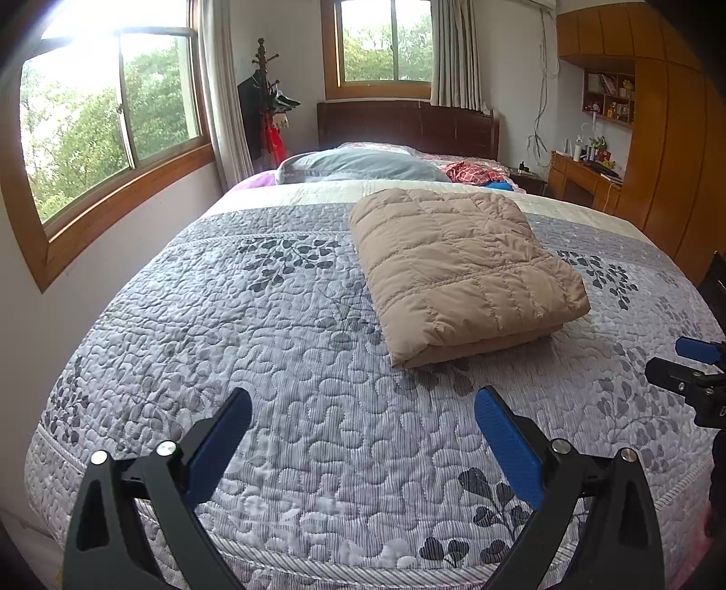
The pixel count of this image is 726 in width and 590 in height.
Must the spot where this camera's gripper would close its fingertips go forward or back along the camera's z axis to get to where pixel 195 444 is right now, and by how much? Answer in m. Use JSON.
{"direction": "back", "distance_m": 0.062}

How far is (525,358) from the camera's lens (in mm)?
273

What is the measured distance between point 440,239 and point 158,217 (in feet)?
5.04

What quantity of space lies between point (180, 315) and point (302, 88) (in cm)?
283.9

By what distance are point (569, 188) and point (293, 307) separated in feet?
9.98

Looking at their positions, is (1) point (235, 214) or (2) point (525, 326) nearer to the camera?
(2) point (525, 326)

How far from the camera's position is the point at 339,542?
160mm

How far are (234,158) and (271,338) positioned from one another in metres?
1.90

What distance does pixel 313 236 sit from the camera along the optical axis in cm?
49.4

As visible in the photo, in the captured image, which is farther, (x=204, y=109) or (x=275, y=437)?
(x=204, y=109)

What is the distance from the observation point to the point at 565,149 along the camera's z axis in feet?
6.99

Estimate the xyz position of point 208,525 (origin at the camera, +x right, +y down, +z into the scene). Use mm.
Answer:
(-134, 188, 159)

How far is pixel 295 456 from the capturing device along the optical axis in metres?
0.21

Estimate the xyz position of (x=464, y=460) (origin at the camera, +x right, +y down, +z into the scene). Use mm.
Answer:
(88, 131, 203)

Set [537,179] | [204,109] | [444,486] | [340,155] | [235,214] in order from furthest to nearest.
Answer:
[537,179], [204,109], [340,155], [235,214], [444,486]

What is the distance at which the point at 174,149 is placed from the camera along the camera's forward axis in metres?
1.25

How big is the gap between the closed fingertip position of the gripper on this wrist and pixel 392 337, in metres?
0.13

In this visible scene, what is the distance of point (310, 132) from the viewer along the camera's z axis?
237.8 cm

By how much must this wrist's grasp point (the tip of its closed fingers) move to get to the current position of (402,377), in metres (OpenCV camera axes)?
(0.040, 0.033, 0.138)

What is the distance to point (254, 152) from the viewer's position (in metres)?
1.92

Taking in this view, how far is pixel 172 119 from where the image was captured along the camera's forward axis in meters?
1.21

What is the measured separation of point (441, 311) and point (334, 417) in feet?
0.45

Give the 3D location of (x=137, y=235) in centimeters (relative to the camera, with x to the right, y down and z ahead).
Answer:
(-113.3, -36.9, 103.0)

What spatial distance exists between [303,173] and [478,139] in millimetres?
2168

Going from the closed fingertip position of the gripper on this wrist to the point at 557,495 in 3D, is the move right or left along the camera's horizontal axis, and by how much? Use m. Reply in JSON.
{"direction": "right", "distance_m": 0.049}

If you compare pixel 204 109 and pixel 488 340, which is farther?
pixel 204 109

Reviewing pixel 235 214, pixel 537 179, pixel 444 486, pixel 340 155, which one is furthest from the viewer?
pixel 537 179
